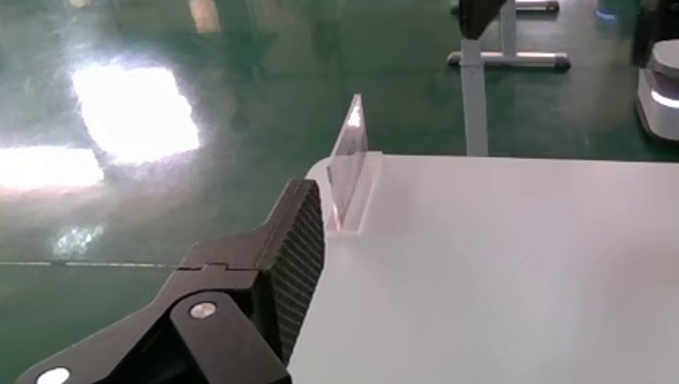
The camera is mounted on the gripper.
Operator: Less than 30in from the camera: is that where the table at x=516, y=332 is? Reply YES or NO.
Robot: YES.
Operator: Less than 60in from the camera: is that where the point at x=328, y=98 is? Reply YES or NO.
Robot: NO.
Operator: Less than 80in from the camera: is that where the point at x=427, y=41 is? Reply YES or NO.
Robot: NO.
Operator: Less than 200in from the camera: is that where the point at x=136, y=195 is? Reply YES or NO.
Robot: YES.
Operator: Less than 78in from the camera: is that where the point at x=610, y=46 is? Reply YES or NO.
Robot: NO.
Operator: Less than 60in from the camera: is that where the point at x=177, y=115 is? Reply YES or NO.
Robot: NO.
